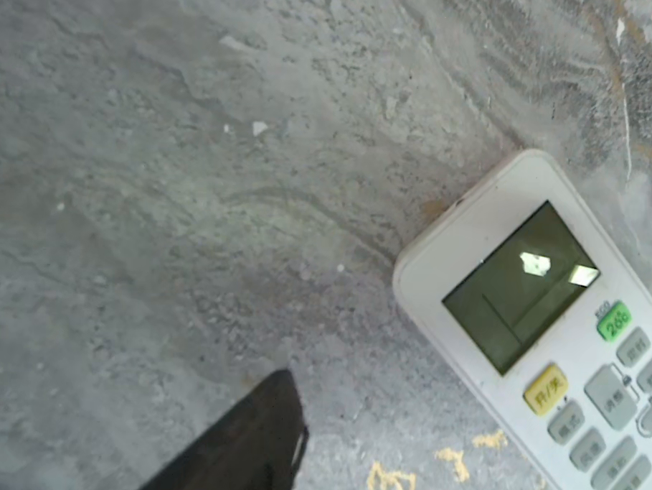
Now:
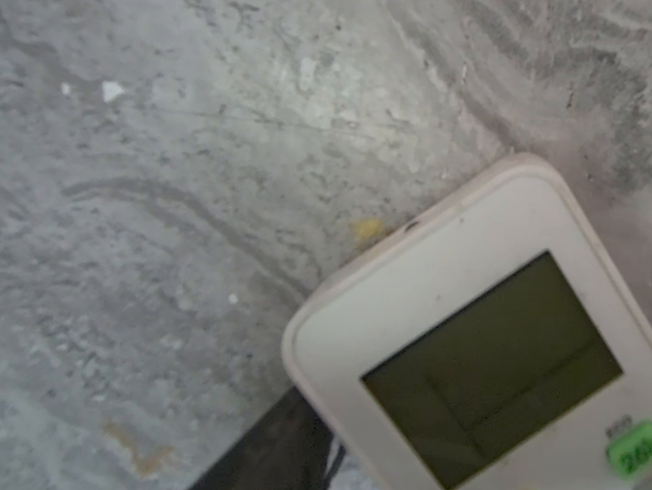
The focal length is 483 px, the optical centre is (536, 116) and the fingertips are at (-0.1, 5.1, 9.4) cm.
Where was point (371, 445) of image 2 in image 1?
[451, 348]
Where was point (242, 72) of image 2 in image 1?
[348, 109]
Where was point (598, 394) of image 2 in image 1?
[587, 290]
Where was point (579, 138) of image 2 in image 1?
[561, 137]
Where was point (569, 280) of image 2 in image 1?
[562, 217]
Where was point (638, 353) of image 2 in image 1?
[607, 258]
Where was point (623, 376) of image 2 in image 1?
[600, 274]
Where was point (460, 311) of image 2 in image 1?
[498, 247]
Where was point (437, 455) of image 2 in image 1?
[493, 350]
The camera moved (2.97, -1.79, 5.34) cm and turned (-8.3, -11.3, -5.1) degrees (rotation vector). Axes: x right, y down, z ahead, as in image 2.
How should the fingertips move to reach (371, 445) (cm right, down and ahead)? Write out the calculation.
Match in image 1: (451, 348)
Lens distortion: small
Corrected for the turn = (451, 348) rotated by (8.3, 11.3, 5.1) degrees = (533, 260)
Parallax in y = 260 - 445 = -185 px
Pixels from centre = 260 - 116 = 144 px
Depth = (focal length * move down - pixels from centre * move ahead) / parallax = (483 * (-1.79) - 144 * 5.34) / (-185) = (-864.57 - 768.96) / (-185) = -1633.53 / (-185) = 8.8 cm
Right of the camera ≈ -3.0 cm
Down from the camera ≈ 5.6 cm
Offset = (right, down, depth) - fingertips = (-3.0, 5.6, 8.8) - (-0.1, 5.1, 9.4) = (-2.9, 0.5, -0.6) cm
Would closing now pinch that exact spot? maybe
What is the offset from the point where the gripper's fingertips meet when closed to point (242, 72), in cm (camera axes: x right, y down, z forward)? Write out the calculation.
Match in image 1: (348, 109)
Lens distortion: small
Corrected for the turn = (348, 109) rotated by (8.3, 11.3, 5.1) degrees = (454, 29)
Parallax in x = 454 - 242 = 212 px
Pixels from centre = 454 - 536 = -82 px
Depth = (focal length * move right - pixels from centre * move ahead) / parallax = (483 * 2.97 - (-82) * 5.34) / 212 = (1434.51 - (-437.88)) / 212 = 1872.39 / 212 = 8.8 cm
Right of the camera = (x - centre x) * depth / focal length = (242 - 536) * 8.8 / 483 = -5.4 cm
Down from the camera = (y - centre y) * depth / focal length = (72 - 116) * 8.8 / 483 = -0.8 cm
Offset = (right, down, depth) - fingertips = (-5.4, -0.8, 8.8) - (-0.1, 5.1, 9.4) = (-5.3, -5.9, -0.6) cm
Would closing now pinch that exact spot? no
